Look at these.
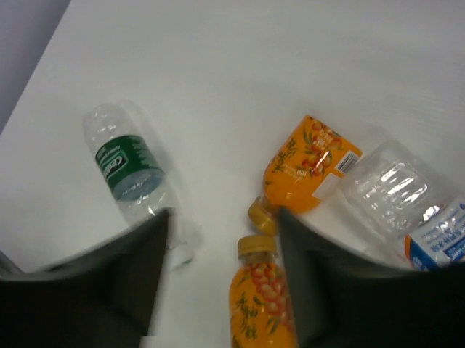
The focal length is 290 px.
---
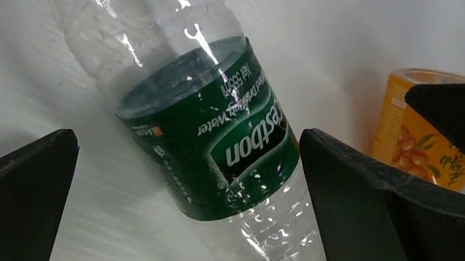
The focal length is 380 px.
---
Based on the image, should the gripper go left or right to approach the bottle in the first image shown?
right
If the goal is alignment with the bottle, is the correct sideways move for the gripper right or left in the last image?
left
